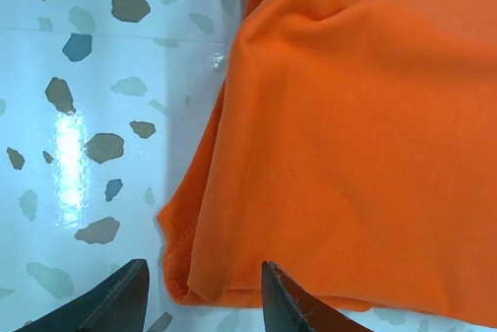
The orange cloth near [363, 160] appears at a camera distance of 7.3 inches.
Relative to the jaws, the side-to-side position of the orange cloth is 3.0 inches right.
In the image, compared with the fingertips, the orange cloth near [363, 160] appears higher.
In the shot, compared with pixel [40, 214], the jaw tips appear lower.
